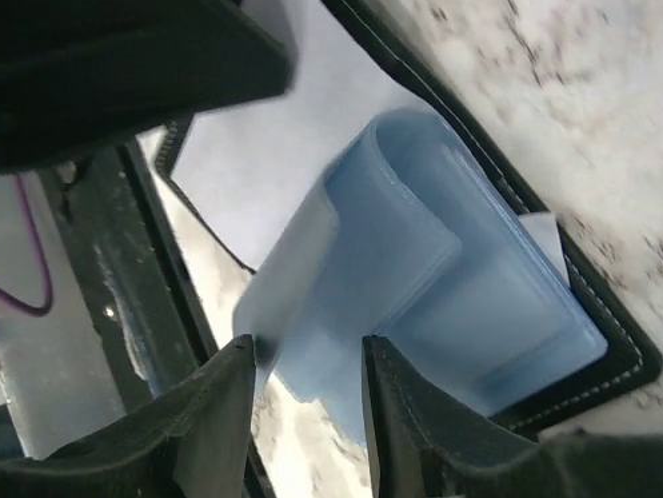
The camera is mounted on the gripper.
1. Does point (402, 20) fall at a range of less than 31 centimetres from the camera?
Yes.
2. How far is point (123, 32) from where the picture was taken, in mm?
120 millimetres.
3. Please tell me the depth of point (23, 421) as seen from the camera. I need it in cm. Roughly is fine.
64 centimetres.
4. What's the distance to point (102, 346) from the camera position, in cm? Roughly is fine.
37 centimetres.
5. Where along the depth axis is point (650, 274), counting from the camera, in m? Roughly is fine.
0.11 metres.
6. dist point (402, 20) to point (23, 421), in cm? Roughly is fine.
70 centimetres.
